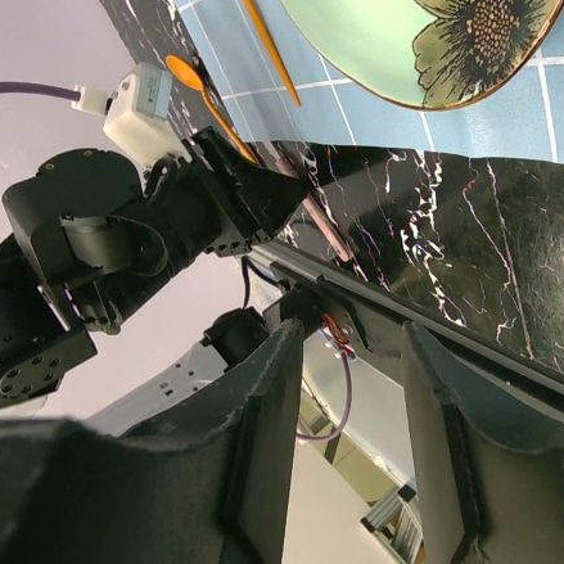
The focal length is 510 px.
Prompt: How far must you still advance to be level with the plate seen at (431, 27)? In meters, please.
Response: approximately 0.148 meters

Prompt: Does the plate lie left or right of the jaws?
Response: right

